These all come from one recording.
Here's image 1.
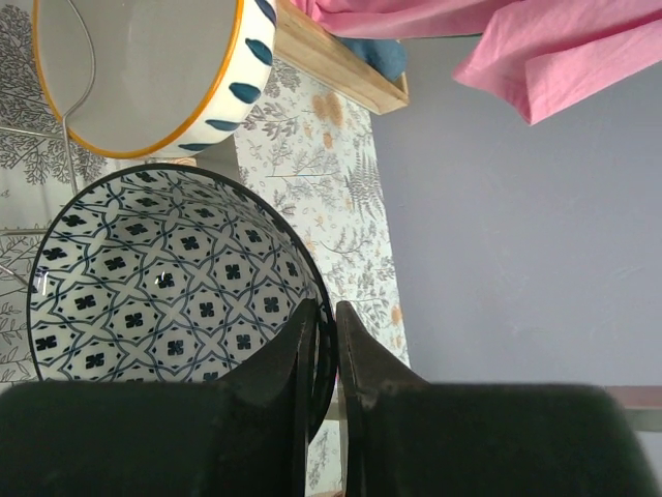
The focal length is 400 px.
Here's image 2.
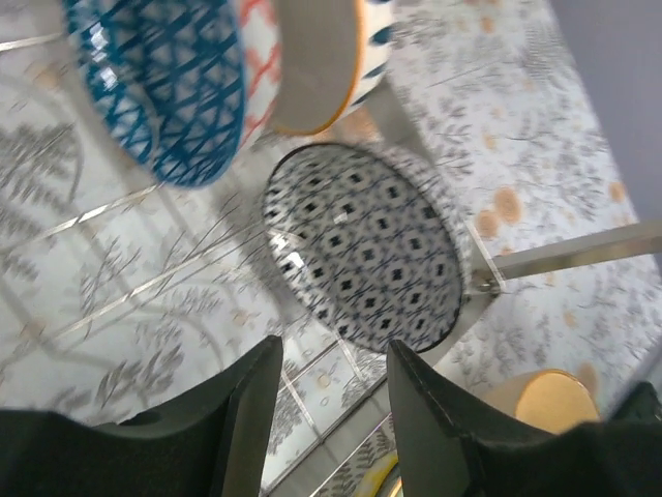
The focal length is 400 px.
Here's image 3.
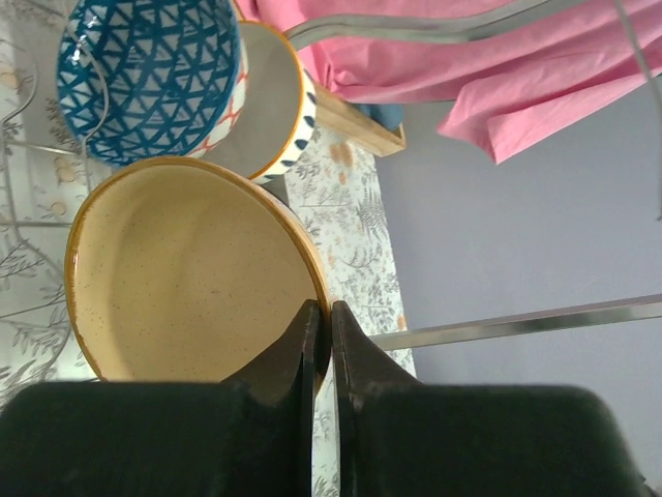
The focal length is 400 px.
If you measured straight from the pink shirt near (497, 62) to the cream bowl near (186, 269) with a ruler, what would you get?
43.4 cm
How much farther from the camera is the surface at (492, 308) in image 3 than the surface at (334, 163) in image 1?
21.5 cm
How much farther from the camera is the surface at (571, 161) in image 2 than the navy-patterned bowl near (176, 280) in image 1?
29.8 cm
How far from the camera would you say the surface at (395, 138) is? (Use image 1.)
64.9 cm
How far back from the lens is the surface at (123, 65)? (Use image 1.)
19.8 cm
